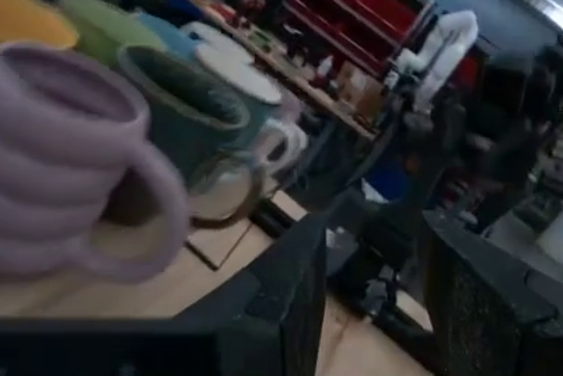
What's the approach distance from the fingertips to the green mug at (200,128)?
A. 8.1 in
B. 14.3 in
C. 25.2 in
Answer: A
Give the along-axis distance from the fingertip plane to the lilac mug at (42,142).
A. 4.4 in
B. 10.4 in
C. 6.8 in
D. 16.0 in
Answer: A
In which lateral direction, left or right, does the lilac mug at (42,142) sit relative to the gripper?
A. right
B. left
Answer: B
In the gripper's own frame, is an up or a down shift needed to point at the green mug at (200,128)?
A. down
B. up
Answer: A
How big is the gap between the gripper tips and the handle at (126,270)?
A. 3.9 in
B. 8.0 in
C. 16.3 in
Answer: B
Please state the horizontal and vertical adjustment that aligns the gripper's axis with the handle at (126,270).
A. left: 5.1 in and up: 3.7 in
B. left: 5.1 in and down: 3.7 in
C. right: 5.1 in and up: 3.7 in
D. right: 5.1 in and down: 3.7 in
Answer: B
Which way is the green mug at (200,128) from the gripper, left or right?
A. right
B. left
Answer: B
